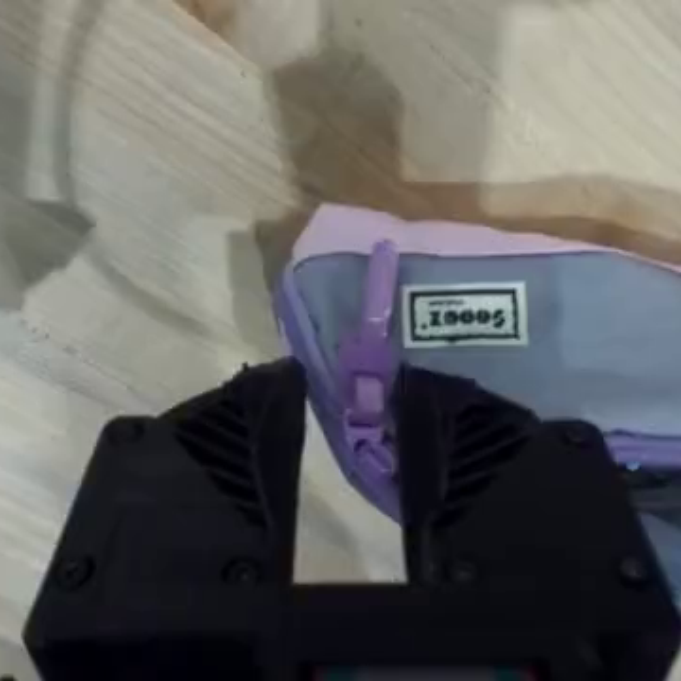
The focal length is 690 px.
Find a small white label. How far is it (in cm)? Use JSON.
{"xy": [454, 313], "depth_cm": 21.9}
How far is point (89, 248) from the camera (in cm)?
26.4
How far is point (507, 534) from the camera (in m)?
0.123
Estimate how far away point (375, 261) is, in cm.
22.0
